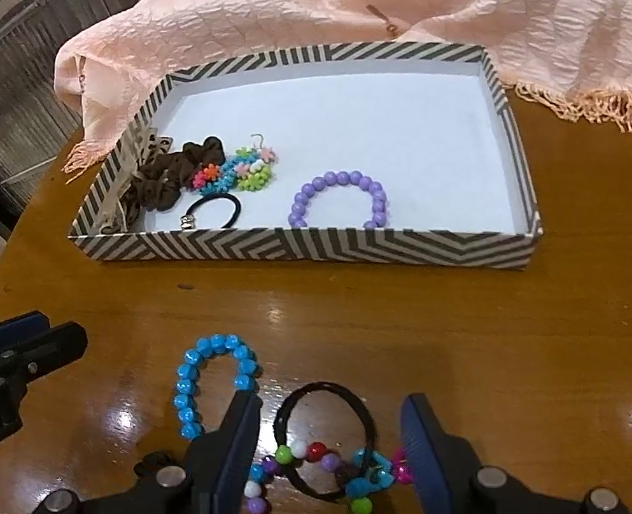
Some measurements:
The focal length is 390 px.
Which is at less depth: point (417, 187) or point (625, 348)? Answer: Point (625, 348).
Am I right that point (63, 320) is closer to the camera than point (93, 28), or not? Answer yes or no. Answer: Yes.
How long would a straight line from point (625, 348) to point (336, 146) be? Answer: 0.250 m.
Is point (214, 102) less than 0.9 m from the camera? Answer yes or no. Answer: Yes.
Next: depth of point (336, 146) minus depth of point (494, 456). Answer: 0.142 m.
